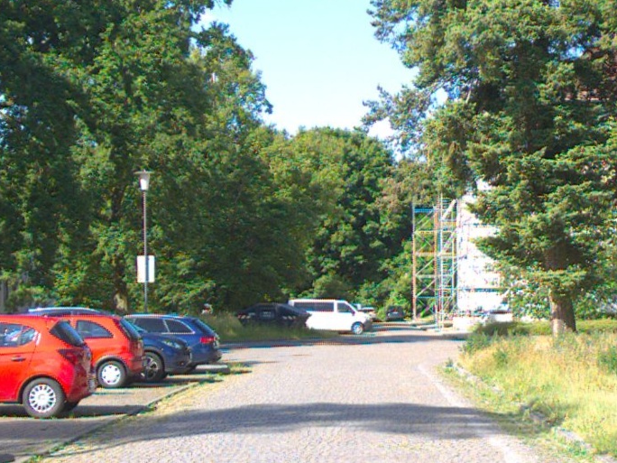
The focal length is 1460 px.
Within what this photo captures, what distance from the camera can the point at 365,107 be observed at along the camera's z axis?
162 feet

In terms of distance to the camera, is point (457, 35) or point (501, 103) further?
point (501, 103)

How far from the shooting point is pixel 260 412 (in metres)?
21.9

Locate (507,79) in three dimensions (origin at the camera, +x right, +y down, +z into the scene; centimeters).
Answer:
(631, -456, 4601)

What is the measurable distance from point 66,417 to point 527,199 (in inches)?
922

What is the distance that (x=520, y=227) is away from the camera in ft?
144

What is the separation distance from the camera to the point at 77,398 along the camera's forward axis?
2213 cm

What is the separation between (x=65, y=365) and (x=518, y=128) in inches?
974

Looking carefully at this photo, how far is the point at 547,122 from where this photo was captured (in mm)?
43834

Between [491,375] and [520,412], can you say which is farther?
[491,375]

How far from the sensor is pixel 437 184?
1818 inches

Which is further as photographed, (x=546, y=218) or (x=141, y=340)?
(x=546, y=218)

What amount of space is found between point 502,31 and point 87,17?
17.2 meters

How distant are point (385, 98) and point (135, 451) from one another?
1324 inches

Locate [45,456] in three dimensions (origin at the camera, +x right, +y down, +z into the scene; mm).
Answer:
(-3002, 2449, 16834)

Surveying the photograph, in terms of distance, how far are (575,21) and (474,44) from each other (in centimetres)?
322

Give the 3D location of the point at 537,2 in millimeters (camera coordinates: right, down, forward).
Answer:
(6733, -6423, 42755)

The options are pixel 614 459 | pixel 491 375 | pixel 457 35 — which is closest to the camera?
pixel 614 459

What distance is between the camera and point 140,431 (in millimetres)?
19761

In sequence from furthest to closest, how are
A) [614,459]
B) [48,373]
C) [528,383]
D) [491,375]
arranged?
[491,375], [528,383], [48,373], [614,459]

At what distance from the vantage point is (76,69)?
175 ft

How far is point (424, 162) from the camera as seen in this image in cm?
4799

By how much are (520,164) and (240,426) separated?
25.0 m
